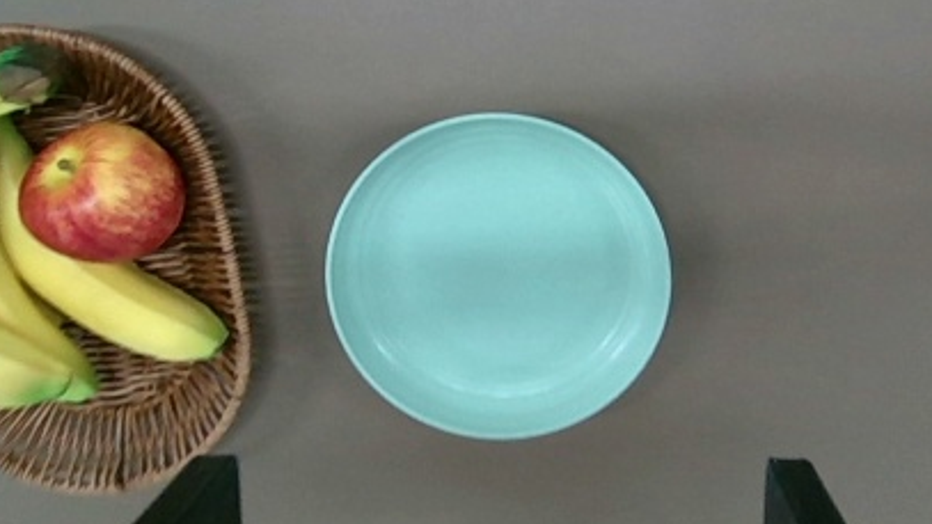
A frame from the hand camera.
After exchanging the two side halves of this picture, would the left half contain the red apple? no
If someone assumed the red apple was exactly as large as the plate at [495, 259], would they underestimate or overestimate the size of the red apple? overestimate
